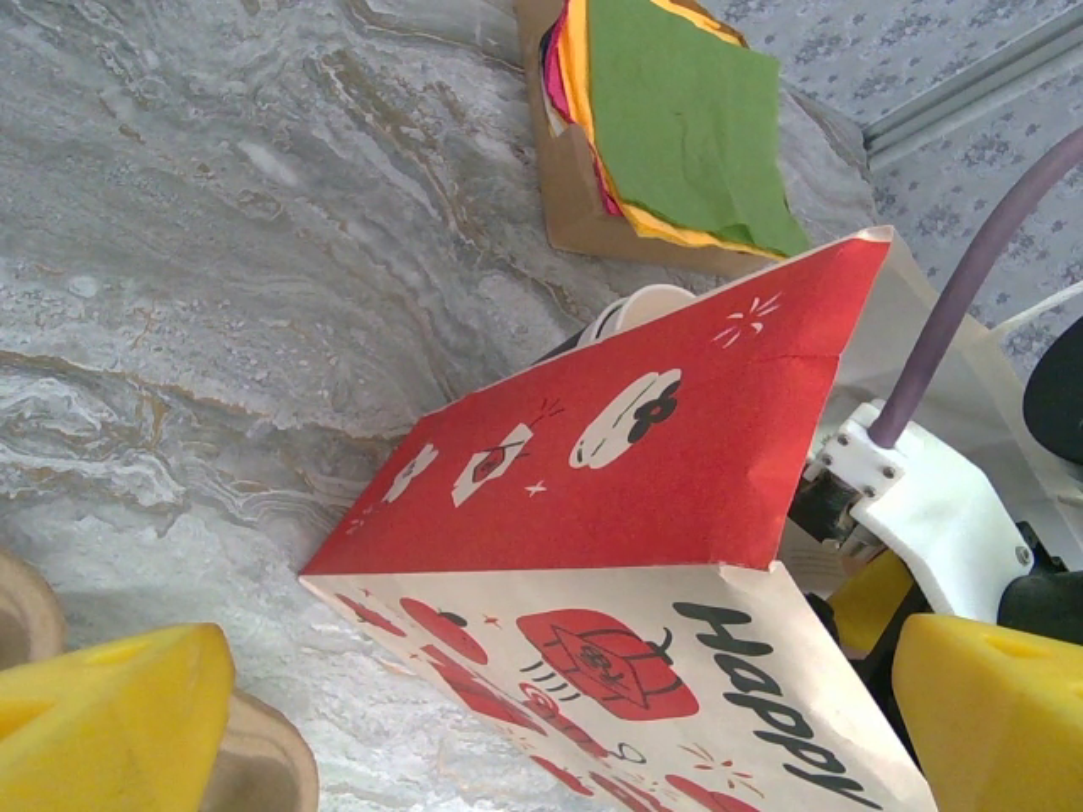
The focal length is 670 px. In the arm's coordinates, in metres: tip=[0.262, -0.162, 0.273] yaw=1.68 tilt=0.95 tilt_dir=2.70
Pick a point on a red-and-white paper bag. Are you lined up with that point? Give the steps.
Red-and-white paper bag: pixel (626, 457)
Where the gripper would land if lowered vertically: (215, 630)
Gap right in the picture ≈ 0.051 m
Gap up in the picture ≈ 0.044 m
Picture right, in the arm's axes = (cos(yaw), sin(yaw)) = (cos(1.68), sin(1.68)) = (-0.109, 0.994)
Picture up, in the arm's axes = (-sin(yaw), cos(yaw)) = (-0.994, -0.109)
Move = gap right × picture right + gap up × picture up = 0.051 × (-0.109, 0.994) + 0.044 × (-0.994, -0.109) = (-0.049, 0.046) m
Goal = tip + move = (0.262, -0.162) + (-0.049, 0.046) = (0.213, -0.116) m
Length of the move = √((-0.049)² + 0.046²) = 0.067 m
Lined up (within 0.02 m)? 0.067 ≥ 0.02, so no
